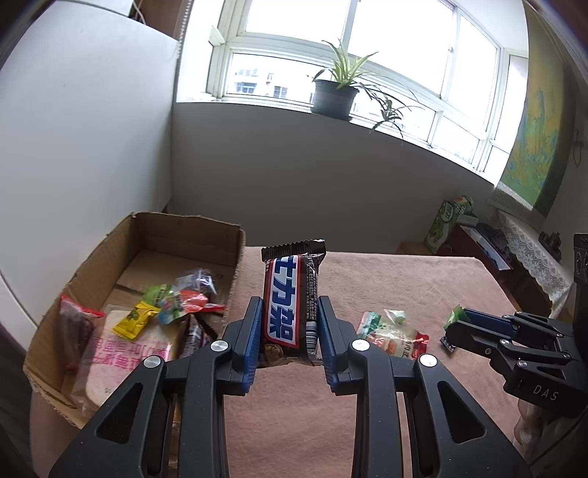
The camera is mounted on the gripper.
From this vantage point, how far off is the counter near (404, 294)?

That's 12.2 inches.

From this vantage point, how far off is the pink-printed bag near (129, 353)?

That's 5.0 inches.

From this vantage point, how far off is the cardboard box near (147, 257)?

That's 10.4 inches.

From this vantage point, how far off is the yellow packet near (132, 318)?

That's 6.0 inches.

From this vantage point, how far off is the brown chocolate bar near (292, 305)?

That's 4.0 inches.

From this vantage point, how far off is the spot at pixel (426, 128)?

That's 53.3 inches.

